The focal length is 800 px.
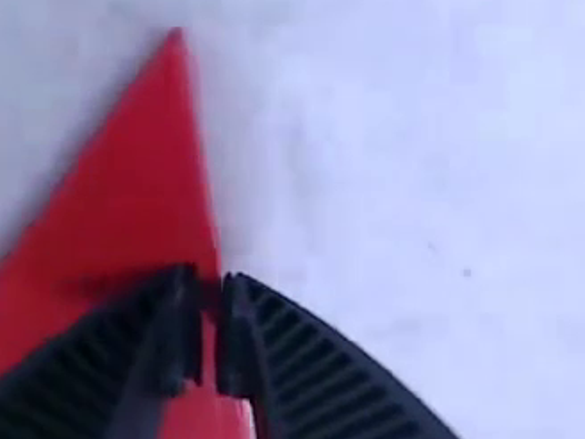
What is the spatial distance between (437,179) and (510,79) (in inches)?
0.71

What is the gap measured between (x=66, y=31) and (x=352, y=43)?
0.039m

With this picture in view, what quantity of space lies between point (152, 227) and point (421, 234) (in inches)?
1.63

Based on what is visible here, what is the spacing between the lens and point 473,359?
5.47 inches

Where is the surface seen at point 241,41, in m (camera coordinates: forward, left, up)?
(0.109, 0.007, 0.024)

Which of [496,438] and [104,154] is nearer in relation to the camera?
[104,154]

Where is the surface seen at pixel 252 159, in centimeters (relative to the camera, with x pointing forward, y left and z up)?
(11.8, 0.6, 0.9)

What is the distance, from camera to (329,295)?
132 millimetres

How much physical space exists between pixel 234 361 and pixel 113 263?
2.6cm

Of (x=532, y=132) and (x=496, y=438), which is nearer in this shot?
(x=532, y=132)

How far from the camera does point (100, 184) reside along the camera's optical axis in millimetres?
119

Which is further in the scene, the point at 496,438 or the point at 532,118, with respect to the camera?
the point at 496,438

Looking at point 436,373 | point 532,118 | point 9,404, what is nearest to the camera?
point 9,404

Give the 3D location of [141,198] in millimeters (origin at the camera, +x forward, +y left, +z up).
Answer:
(120, 23, 3)

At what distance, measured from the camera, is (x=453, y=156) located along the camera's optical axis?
0.391 feet

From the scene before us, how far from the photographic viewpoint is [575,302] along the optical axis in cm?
13.3

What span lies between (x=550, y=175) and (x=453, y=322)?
0.097ft

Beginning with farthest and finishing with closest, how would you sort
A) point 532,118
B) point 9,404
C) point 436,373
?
point 436,373 > point 532,118 > point 9,404

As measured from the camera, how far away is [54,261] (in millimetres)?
125

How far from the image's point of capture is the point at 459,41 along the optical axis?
0.361 ft

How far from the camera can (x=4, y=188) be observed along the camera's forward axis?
0.120 metres

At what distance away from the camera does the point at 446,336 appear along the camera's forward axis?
0.136 metres
